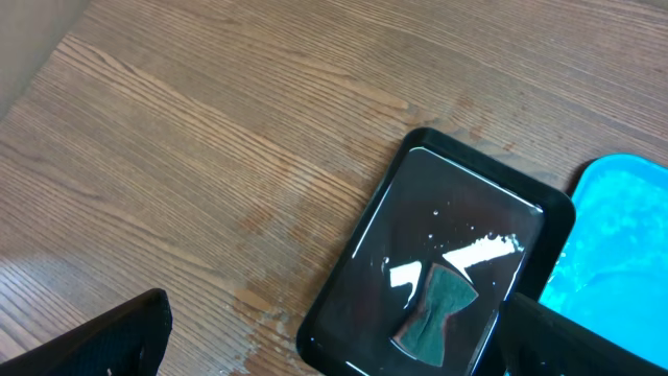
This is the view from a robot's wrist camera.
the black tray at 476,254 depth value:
36.9 cm
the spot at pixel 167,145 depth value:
42.3 cm
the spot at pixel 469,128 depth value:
40.1 cm
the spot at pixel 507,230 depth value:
37.2 cm
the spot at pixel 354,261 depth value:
37.6 cm
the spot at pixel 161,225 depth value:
40.3 cm
